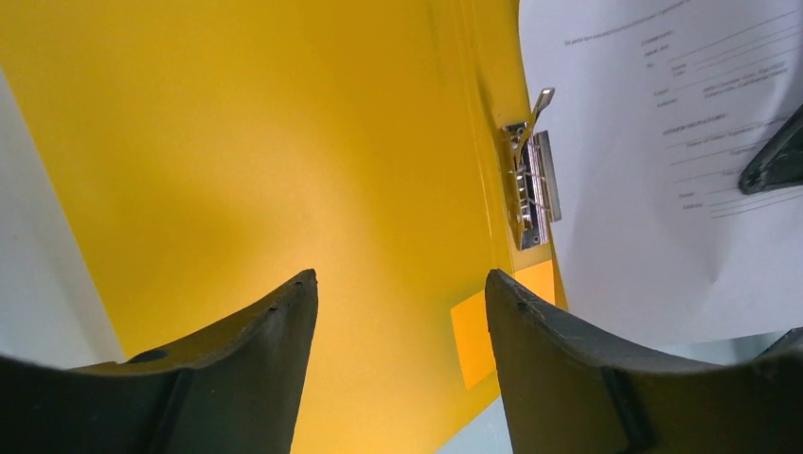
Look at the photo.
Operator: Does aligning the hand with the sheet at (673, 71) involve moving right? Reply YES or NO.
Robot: YES
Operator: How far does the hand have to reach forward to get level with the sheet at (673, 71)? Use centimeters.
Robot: 19.3 cm
